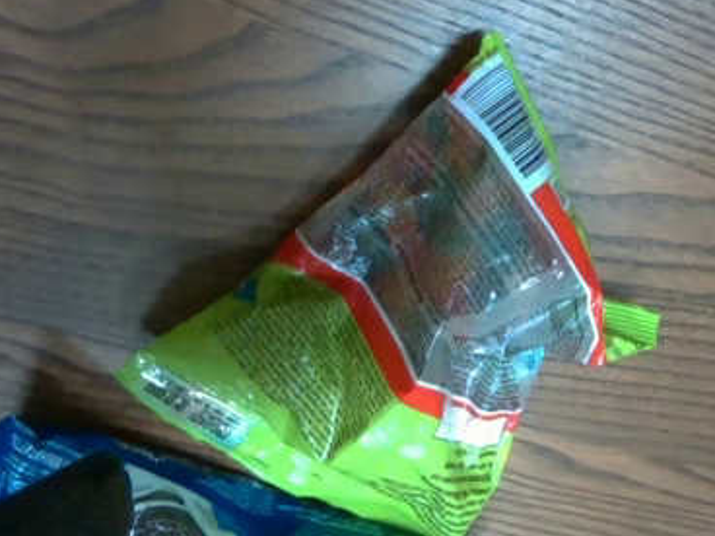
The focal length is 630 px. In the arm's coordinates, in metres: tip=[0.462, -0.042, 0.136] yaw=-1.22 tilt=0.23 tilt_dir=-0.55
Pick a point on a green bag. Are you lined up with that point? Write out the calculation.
Green bag: at (410, 321)
Where the gripper would land: (387, 267)
Error right in the image: about 0.006 m
Error up in the image: about -0.015 m
Image right, in the arm's axes = (cos(yaw), sin(yaw)) = (cos(-1.22), sin(-1.22)) = (0.344, -0.939)
Image up, in the arm's axes = (-sin(yaw), cos(yaw)) = (0.939, 0.344)
Move = error right * image right + error up * image up = 0.006 * (0.344, -0.939) + (-0.015) * (0.939, 0.344) = (-0.012, -0.011) m
Goal = tip + move = (0.462, -0.042) + (-0.012, -0.011) = (0.450, -0.053) m
Length of the move = sqrt((-0.012)^2 + (-0.011)^2) = 0.016 m
Lined up (within 0.02 m)? 0.016 < 0.02, so yes
